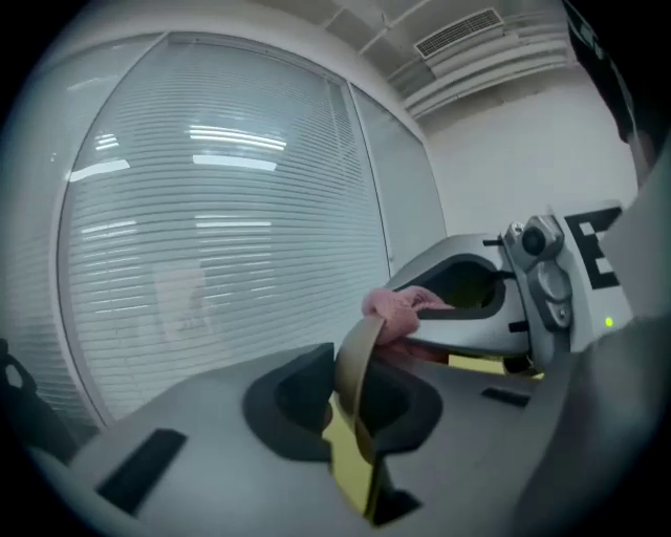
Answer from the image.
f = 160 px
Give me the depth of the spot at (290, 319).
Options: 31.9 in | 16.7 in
16.7 in
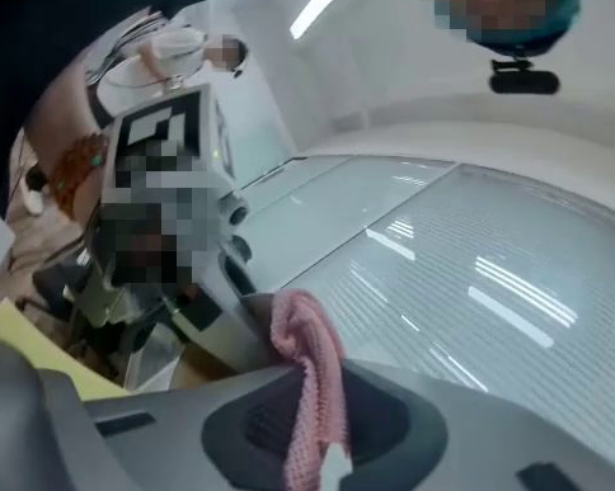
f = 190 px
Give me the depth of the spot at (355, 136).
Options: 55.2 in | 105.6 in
105.6 in
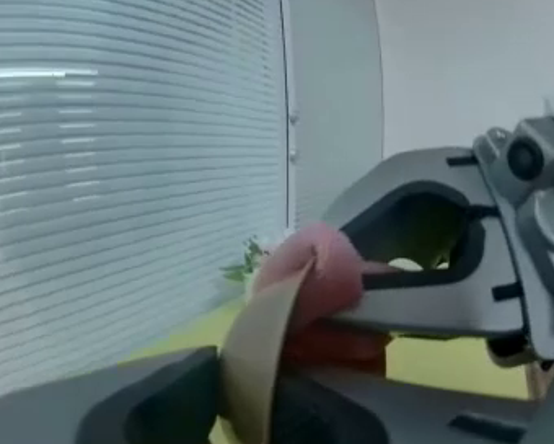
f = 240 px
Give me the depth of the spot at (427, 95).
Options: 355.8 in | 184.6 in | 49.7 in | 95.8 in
49.7 in
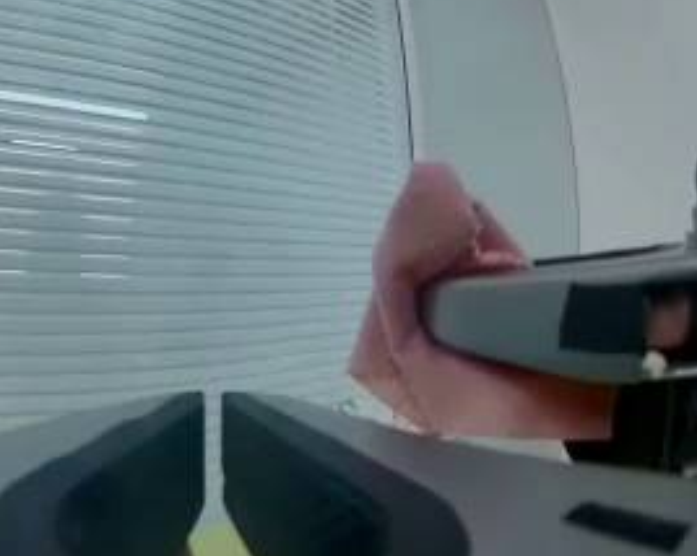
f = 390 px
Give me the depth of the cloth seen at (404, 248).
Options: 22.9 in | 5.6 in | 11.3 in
5.6 in
